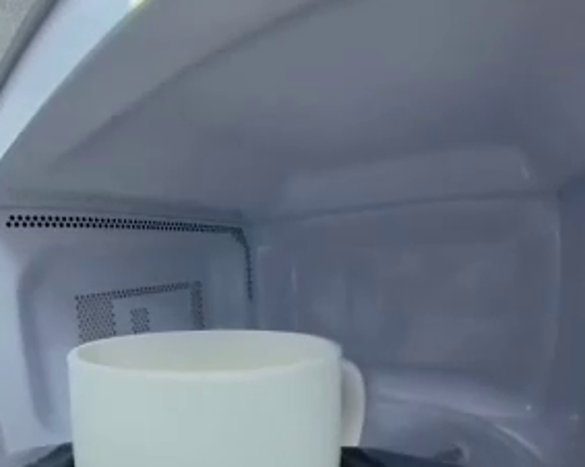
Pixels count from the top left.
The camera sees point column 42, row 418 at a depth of 12.8 centimeters.
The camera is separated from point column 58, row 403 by 14.4 centimeters.
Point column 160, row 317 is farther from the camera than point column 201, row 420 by 19.1 centimeters.
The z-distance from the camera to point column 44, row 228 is 14.8 centimeters.
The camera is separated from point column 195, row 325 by 27.2 centimeters.
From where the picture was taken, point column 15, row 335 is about 12.3 centimeters away.
